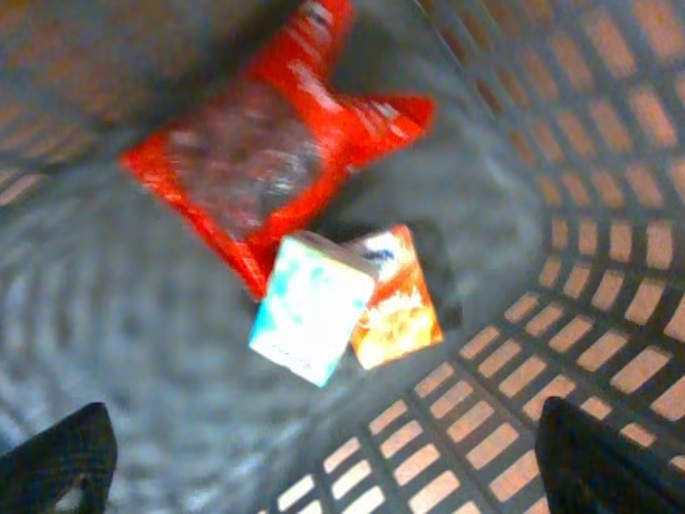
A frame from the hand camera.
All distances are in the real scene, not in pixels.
the spot at (228, 192) distance from the spot at (684, 141) - 0.201 meters
distance camera to the spot at (418, 225) - 0.314 meters
nearer item, the spot at (119, 387) vs the spot at (684, 141) - The spot at (684, 141)
dist the spot at (317, 197) to the spot at (119, 387) - 0.167 meters
